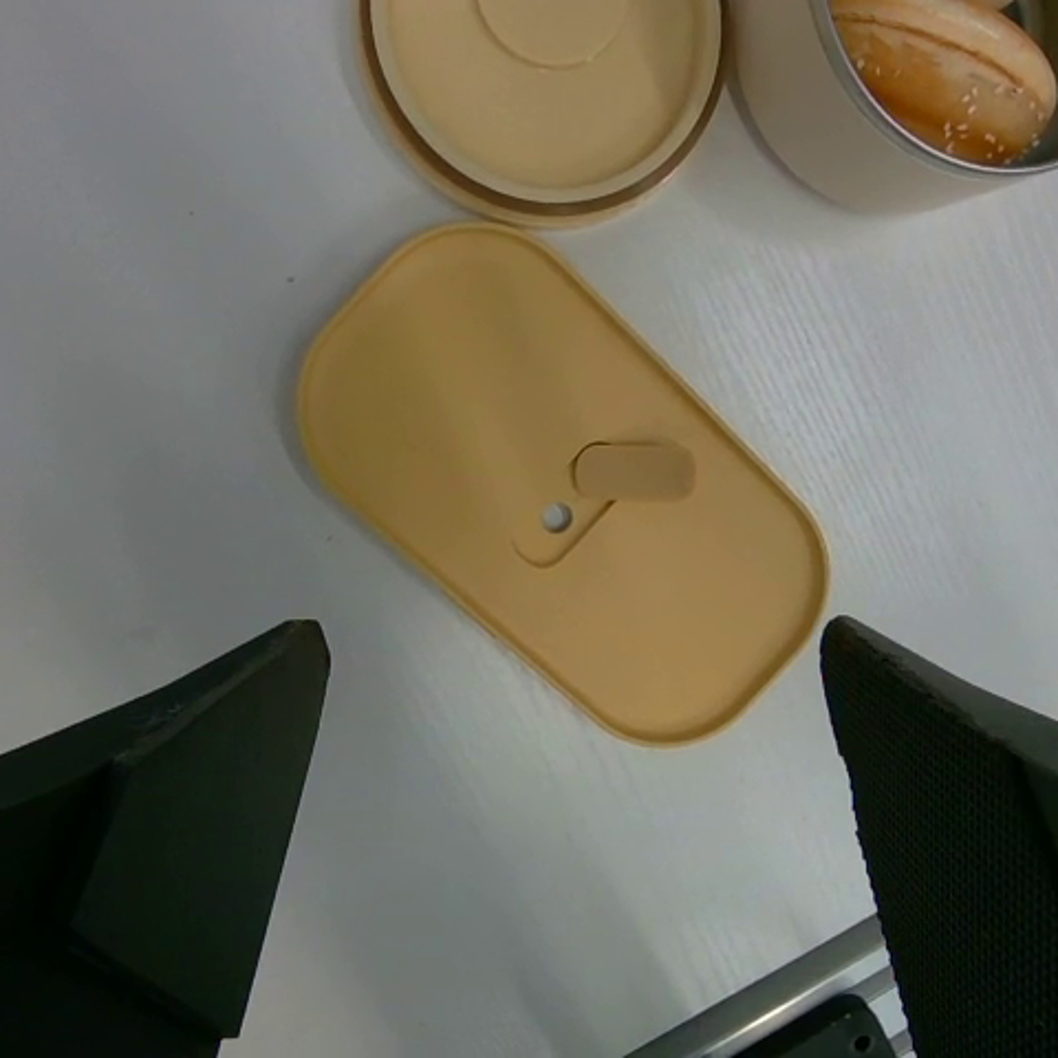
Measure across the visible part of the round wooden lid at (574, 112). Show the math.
True size ≈ 10.2 cm
Opposite edges: (384, 112), (713, 112)
Size in pixels = 713 - 384 = 329 px
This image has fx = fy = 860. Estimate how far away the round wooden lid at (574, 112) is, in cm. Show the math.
Depth = focal length · true size / size in pixels = 860 · 10.2 / 329 = 26.7 cm
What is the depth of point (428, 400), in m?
0.272
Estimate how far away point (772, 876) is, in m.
0.320
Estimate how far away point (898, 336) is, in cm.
30.0
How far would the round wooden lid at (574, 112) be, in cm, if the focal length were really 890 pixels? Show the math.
Depth = focal length · true size / size in pixels = 890 · 10.2 / 329 = 27.6 cm
